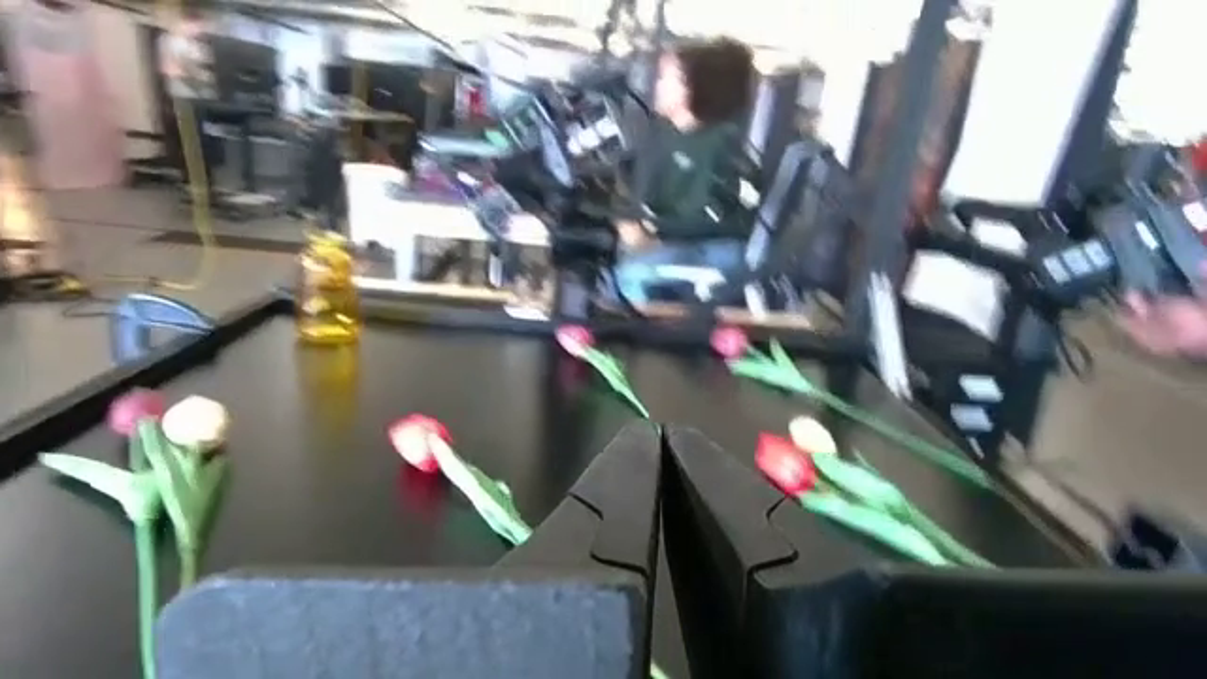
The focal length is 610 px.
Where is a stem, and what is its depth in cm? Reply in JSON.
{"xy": [144, 529], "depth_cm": 34.6}
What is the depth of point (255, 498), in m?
0.388
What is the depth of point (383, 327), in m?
0.717
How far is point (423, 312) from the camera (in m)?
0.761
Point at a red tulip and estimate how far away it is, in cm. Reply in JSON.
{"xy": [785, 464], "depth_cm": 46.2}
